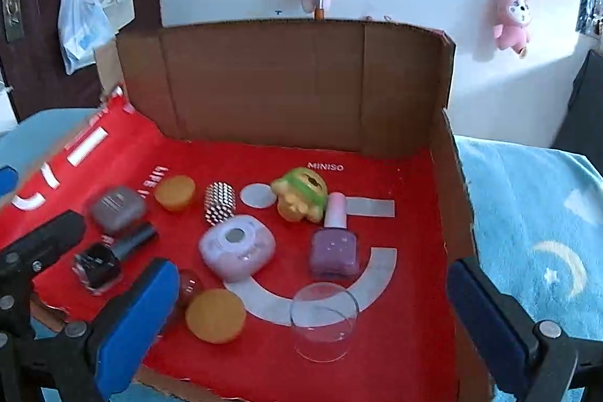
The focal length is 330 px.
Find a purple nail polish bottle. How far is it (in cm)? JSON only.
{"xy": [332, 245], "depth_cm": 21.8}
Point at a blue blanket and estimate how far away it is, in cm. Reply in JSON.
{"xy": [556, 240], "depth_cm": 23.1}
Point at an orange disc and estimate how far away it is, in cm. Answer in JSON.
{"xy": [214, 317], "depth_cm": 17.4}
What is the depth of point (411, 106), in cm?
28.8
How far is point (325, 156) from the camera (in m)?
0.331
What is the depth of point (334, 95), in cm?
30.0
